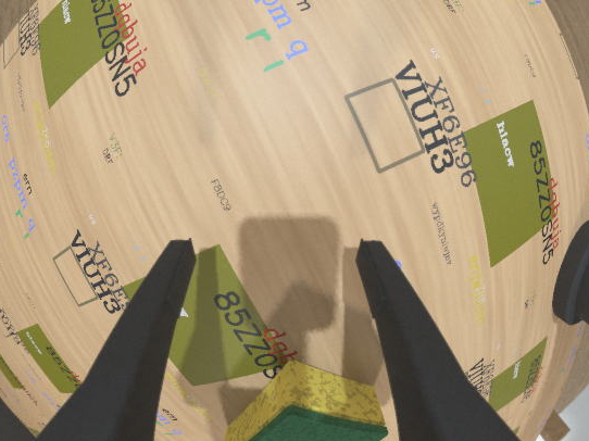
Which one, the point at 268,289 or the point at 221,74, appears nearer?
the point at 221,74

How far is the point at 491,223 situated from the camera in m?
0.12

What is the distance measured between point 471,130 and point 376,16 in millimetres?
73

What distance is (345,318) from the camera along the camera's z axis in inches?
5.09

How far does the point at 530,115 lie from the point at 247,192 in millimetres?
172

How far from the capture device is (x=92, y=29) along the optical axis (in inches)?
3.56

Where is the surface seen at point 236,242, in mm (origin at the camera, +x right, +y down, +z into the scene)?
(-27, 10, 119)

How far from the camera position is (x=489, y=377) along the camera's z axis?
0.490 feet

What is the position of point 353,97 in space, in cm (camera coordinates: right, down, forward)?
(2.6, -5.4, 10.5)

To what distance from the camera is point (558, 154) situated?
11.0 centimetres

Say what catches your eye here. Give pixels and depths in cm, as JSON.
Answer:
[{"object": "sponge", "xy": [304, 423], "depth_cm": 9.8}]

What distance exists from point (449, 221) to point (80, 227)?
0.20 m

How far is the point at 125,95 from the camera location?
10.2 cm

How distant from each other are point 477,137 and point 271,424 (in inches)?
6.93

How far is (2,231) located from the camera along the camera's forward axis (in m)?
0.12

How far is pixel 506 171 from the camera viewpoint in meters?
0.11
